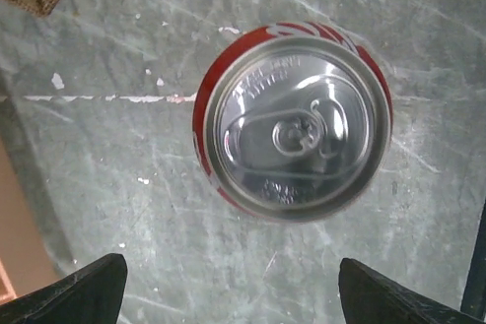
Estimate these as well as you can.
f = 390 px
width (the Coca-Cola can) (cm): 5.9
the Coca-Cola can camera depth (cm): 11.1
